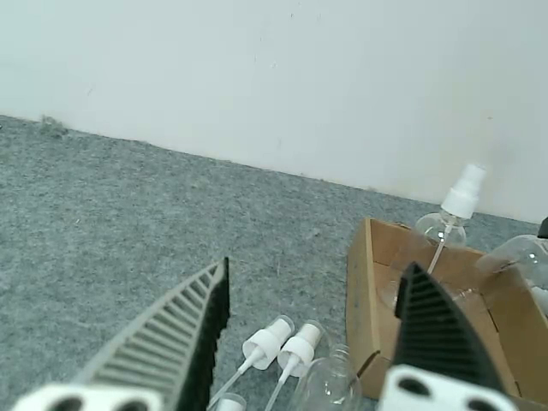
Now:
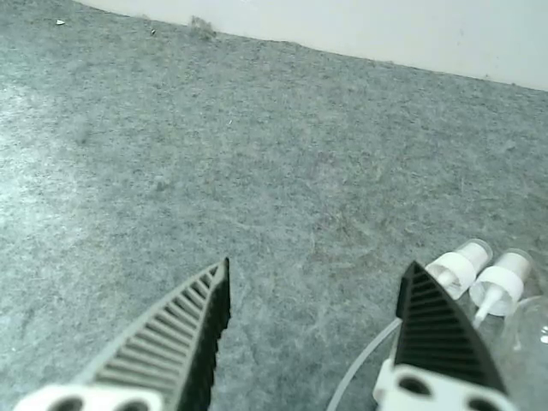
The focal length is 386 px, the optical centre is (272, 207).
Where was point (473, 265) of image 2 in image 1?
[278, 338]
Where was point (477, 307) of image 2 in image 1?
[282, 372]
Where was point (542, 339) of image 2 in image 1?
[326, 391]
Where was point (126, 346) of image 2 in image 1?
on the gripper
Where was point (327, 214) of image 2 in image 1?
hidden
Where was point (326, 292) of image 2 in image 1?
hidden
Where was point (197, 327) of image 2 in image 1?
on the gripper
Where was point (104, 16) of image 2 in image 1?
out of view
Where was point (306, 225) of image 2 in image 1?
hidden
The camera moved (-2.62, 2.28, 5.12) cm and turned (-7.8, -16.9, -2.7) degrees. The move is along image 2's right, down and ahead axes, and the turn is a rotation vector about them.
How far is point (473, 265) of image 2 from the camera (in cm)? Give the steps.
In image 1: (278, 338)
Lens distortion: small
Corrected for the turn = (278, 338) rotated by (7.8, 16.9, 2.7) degrees = (388, 289)
Shift in x = 388 - 473 = -85 px
Pixels from centre = 388 - 272 = 116 px
Depth = (focal length * move right - pixels from centre * move ahead) / shift = (386 * (-2.62) - 116 * 5.12) / (-85) = (-1011.32 - 593.92) / (-85) = -1605.24 / (-85) = 18.9 cm
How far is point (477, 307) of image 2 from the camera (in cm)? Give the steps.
In image 1: (282, 372)
Lens distortion: small
Corrected for the turn = (282, 372) rotated by (7.8, 16.9, 2.7) degrees = (390, 322)
Shift in x = 390 - 477 = -87 px
Pixels from centre = 390 - 272 = 118 px
Depth = (focal length * move right - pixels from centre * move ahead) / shift = (386 * (-2.62) - 118 * 5.12) / (-87) = (-1011.32 - 604.16) / (-87) = -1615.48 / (-87) = 18.6 cm
